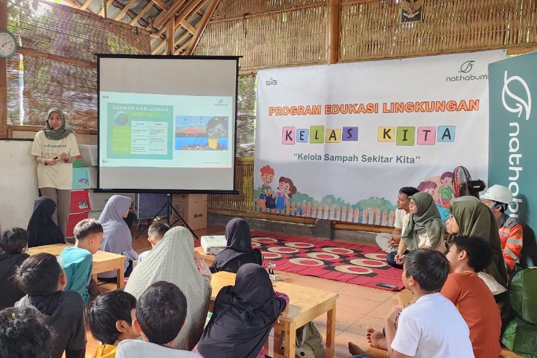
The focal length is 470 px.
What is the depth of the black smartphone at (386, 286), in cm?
414.8
